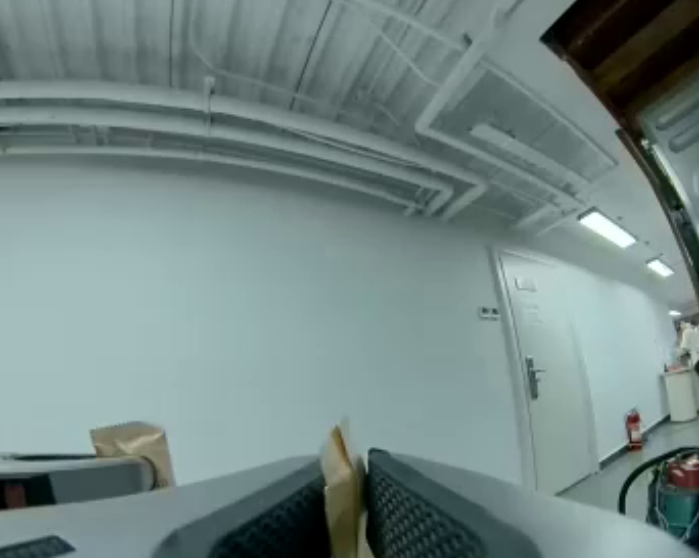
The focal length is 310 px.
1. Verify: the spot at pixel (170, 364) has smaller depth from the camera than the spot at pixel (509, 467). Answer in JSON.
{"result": true}
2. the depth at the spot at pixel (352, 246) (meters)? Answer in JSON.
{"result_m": 1.93}
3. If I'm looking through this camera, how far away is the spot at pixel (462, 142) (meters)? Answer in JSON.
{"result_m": 1.67}
